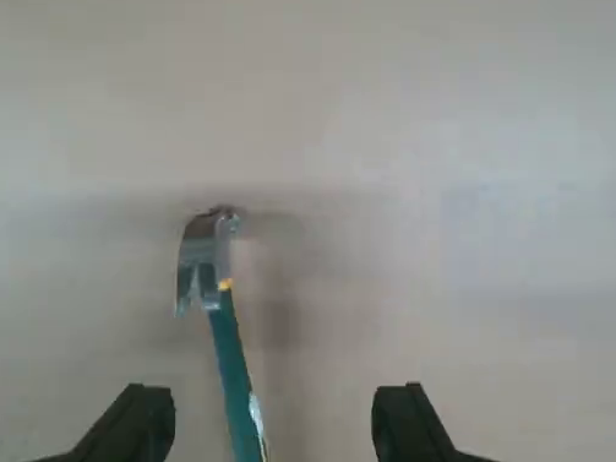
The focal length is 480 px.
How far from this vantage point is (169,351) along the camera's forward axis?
360 millimetres

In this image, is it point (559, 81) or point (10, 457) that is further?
point (10, 457)

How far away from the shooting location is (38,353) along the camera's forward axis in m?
0.36

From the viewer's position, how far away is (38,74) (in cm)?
34.6

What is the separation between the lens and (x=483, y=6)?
331 mm

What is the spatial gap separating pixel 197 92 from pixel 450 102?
18.0cm

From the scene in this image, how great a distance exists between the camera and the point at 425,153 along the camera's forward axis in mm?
341

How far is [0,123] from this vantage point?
1.150 ft

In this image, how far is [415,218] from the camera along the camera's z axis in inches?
13.58

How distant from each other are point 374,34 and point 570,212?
189mm

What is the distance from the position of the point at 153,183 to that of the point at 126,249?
0.05 metres

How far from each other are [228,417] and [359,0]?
305 millimetres

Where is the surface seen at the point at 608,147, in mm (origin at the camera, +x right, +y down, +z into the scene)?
(213, -59, 336)

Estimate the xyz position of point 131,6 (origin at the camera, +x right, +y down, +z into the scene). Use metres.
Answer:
(-0.126, -0.160, 0.340)

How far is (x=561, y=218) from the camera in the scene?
342 mm

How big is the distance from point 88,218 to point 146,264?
55mm

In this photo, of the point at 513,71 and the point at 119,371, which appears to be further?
the point at 119,371

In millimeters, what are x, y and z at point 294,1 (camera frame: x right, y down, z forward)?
(-10, -161, 336)

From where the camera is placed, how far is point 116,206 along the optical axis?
352 millimetres

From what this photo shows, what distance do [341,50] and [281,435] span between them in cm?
29.0

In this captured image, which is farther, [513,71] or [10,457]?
[10,457]
